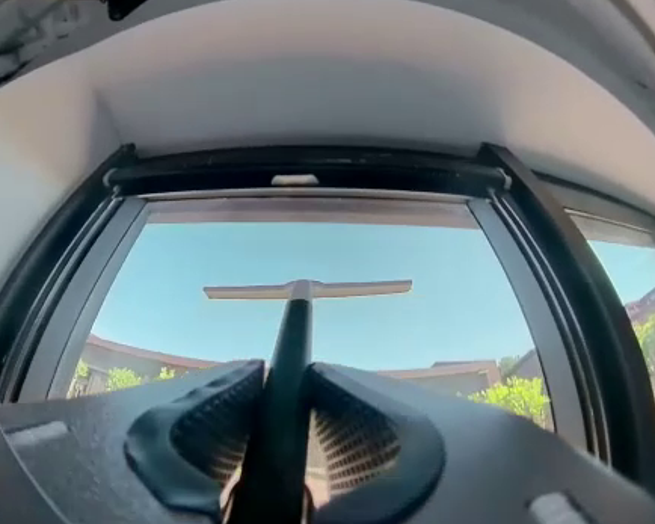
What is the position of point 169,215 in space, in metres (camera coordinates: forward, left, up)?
(0.432, 0.354, 0.107)

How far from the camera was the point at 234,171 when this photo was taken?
13.75 inches

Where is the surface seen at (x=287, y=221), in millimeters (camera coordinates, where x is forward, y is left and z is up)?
(445, 78, 82)

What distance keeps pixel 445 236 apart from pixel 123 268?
2.154 ft

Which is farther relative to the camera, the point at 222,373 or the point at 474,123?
the point at 474,123

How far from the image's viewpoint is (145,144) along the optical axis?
401 millimetres

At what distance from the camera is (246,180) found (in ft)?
1.170

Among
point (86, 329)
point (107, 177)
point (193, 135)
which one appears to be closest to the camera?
point (86, 329)

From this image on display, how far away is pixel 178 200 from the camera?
0.443 m

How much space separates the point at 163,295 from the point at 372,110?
53.1 cm

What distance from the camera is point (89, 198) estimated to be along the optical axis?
287mm

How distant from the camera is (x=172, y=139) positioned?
40.8cm

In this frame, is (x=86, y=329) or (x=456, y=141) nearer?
(x=86, y=329)

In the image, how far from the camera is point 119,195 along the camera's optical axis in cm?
33.0

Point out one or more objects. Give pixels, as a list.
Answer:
- squeegee [302,292]

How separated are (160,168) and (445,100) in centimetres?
57.4

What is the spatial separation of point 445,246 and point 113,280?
0.655m

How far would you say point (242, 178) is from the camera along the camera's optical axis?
0.355 meters
